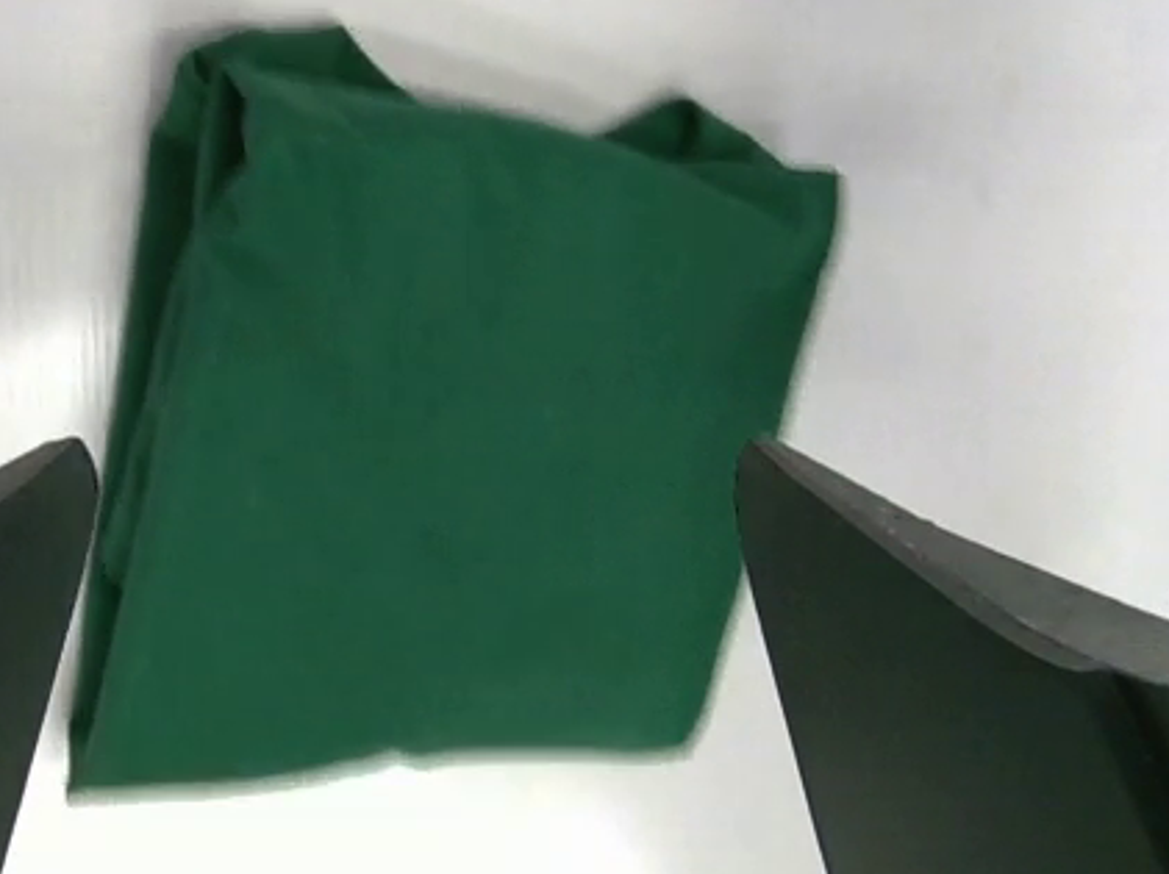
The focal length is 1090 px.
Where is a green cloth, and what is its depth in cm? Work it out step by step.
Position in the image: (456, 359)
Opposite edges: (414, 752), (501, 117)
Apparent size = sqrt((501 - 414)**2 + (752 - 117)**2) = 641 px
Real size ~ 20.9 cm
Distance from the camera = focal length * real size / apparent size = 1090 * 20.9 / 641 = 35.5 cm
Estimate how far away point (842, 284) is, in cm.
43.9
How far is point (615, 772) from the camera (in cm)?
44.4
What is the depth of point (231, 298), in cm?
30.1
